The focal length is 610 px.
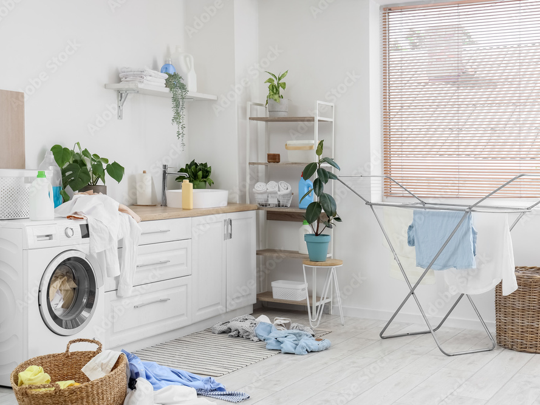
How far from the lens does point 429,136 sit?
4325 mm

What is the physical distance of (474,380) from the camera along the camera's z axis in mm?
3003

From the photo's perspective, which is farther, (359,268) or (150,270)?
(359,268)

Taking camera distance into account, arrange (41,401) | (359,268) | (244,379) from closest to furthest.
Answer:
(41,401), (244,379), (359,268)

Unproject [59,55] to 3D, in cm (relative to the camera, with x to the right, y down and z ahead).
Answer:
(-126, -88, 365)

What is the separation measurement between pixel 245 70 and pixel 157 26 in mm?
717

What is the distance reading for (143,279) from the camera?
3.50m

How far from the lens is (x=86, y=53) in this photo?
12.5 feet

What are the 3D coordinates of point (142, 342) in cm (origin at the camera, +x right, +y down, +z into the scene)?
(-76, 83, 361)

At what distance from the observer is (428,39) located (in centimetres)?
432

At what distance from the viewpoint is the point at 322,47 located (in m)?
4.53

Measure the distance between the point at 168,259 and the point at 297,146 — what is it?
1291 mm

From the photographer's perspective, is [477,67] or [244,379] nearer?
[244,379]

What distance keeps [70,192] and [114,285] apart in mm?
681

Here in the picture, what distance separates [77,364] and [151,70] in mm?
2008

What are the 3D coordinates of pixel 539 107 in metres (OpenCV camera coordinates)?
(1.78, -0.63, 3.97)

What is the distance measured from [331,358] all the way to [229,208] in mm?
1294

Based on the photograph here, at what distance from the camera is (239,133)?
4.54m

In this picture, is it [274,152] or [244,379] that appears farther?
[274,152]

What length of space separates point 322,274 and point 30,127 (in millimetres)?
2311

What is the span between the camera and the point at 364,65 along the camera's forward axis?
436cm

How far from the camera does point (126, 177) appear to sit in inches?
164

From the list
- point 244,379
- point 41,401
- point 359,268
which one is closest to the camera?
point 41,401
